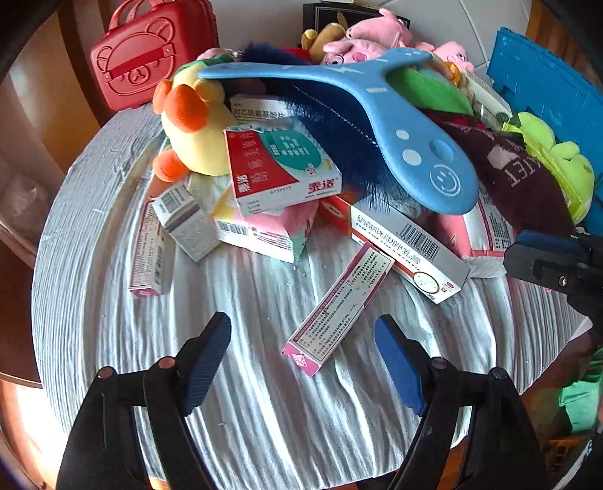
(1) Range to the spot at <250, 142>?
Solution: 6.5 inches
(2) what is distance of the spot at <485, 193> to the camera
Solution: 6.0 inches
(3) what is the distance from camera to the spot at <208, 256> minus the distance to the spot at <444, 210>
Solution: 3.8 inches
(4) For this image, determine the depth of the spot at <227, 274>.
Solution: 7.2 inches
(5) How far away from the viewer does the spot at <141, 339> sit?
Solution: 6.1 inches
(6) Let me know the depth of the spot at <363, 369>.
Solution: 5.9 inches
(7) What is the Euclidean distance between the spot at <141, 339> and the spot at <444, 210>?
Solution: 9.2 inches
